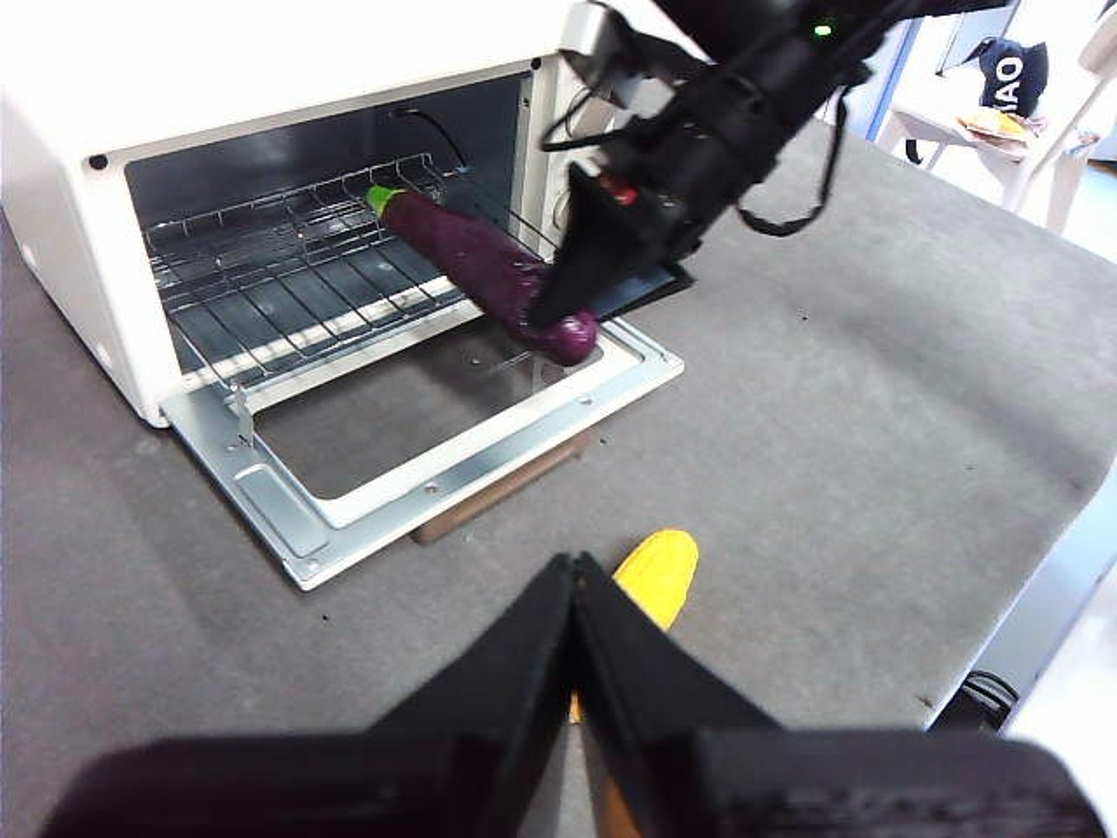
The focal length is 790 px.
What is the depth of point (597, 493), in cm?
51.2
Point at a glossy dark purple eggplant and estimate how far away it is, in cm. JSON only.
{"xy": [486, 264], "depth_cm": 44.6}
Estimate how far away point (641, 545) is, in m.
0.444
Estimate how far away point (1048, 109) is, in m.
1.796
